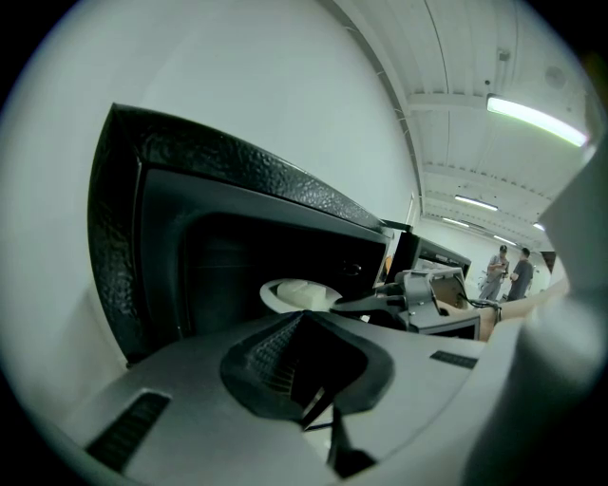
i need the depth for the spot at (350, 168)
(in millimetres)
~922 mm
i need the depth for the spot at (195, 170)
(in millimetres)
~42 mm
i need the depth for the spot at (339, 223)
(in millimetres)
~119 mm
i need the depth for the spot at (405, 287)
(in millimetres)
~144 mm
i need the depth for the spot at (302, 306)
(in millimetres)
~181 mm
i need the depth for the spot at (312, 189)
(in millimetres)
~86 mm
